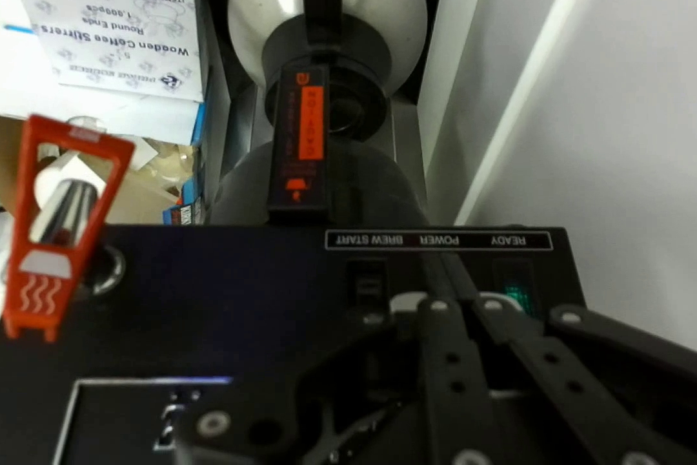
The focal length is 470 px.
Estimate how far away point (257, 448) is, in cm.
8.7
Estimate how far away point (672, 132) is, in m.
0.227
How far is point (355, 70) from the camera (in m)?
0.332
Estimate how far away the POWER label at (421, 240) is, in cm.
19.8
